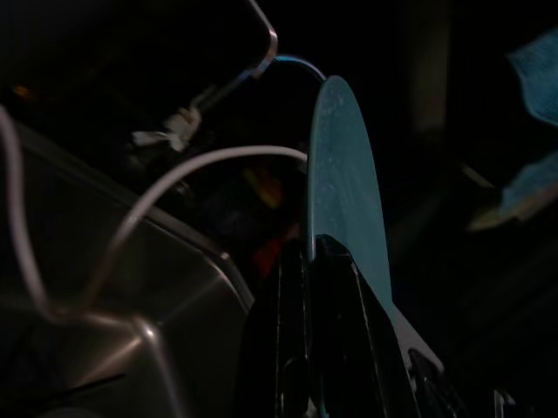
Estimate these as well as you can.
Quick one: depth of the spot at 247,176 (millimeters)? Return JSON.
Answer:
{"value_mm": 651}
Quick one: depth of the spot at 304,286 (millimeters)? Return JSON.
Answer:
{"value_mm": 81}
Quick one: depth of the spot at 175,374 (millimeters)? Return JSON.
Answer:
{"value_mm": 576}
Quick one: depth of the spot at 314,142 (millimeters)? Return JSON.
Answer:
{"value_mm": 117}
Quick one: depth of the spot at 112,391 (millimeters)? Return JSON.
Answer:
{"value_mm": 498}
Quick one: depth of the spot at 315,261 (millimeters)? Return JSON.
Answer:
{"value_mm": 90}
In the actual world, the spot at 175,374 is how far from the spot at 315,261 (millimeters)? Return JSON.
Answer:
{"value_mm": 577}
